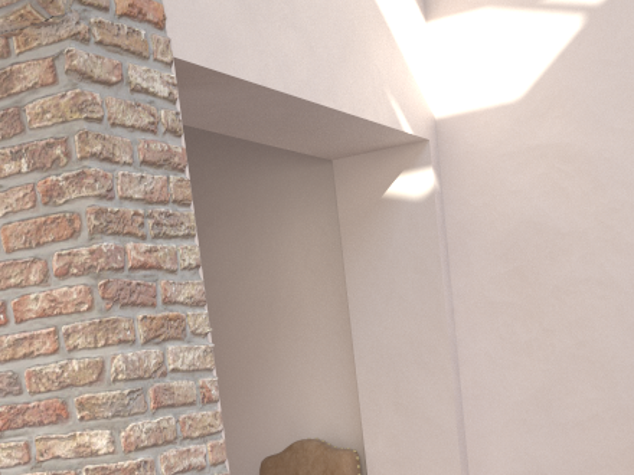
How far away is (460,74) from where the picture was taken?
516 centimetres

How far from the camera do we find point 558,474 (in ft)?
16.1

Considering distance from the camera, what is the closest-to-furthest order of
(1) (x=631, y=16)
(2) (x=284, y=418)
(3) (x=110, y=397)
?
(3) (x=110, y=397) → (1) (x=631, y=16) → (2) (x=284, y=418)

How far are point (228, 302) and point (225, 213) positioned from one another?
1.12 feet

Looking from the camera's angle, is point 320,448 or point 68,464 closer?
point 68,464

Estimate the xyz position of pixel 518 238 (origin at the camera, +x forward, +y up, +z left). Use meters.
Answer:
(5.03, -0.01, -0.73)

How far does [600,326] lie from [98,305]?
2.39 meters

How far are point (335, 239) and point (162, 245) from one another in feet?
7.01

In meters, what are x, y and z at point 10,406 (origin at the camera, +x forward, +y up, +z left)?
(3.11, -0.37, 0.72)

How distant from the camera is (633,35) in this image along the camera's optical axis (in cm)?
490

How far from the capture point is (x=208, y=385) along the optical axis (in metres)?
3.32

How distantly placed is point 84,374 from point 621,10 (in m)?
2.65

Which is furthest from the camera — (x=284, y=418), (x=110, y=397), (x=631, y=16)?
(x=284, y=418)

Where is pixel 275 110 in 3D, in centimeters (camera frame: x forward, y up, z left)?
(424, 36, 12)

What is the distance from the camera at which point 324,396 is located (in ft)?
17.4

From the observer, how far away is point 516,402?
4988mm

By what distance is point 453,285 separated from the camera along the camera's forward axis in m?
5.12

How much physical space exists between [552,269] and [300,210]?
1.03 meters

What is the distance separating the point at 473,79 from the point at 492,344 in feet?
3.01

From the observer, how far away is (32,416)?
3.08 metres

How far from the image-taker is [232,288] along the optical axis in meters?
5.51

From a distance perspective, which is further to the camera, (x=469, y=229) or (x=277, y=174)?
(x=277, y=174)

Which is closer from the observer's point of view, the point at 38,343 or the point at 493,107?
the point at 38,343
